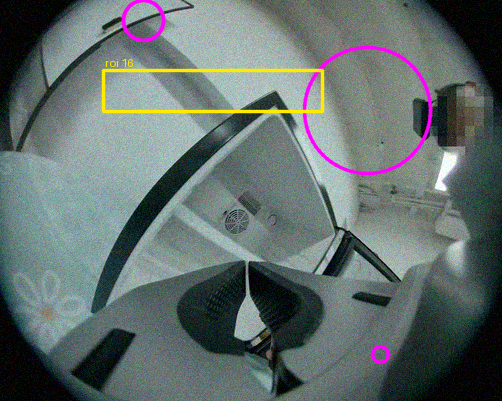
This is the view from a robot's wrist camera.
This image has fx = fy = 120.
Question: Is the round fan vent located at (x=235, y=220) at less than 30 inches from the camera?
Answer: Yes

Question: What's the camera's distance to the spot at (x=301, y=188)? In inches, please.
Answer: ~9.7 inches

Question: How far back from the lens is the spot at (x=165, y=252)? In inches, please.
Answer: ~10.8 inches

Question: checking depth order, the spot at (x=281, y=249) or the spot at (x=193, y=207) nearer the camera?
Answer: The spot at (x=193, y=207)

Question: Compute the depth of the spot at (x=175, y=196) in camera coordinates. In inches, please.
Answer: ~4.2 inches

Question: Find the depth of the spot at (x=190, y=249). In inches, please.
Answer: ~12.3 inches

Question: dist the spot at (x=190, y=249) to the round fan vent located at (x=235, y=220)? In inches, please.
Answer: ~6.2 inches

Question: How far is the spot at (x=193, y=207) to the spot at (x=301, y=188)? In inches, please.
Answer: ~10.9 inches

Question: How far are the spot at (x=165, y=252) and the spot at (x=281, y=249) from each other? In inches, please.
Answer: ~14.4 inches

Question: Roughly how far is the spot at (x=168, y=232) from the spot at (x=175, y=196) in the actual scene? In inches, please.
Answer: ~9.5 inches

